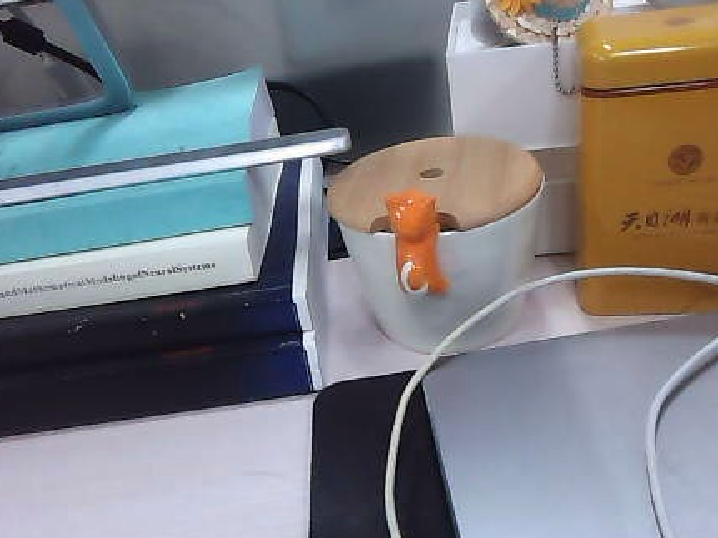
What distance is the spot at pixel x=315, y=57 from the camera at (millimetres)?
552

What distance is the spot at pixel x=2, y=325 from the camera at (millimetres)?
367

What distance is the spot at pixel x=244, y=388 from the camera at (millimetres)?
356

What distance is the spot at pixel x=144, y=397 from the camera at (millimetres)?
359

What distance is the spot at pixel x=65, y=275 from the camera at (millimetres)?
364

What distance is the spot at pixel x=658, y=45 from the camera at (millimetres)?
314

